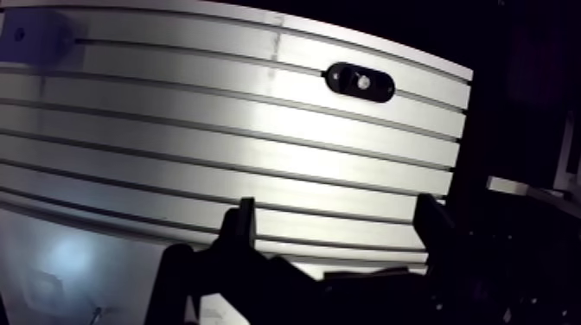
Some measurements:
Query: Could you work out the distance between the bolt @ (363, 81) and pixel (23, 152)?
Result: 52.2 cm
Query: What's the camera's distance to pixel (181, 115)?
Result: 43.6 cm
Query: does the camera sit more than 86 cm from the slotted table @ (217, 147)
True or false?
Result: False
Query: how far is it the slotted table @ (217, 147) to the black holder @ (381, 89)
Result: 23.9 cm
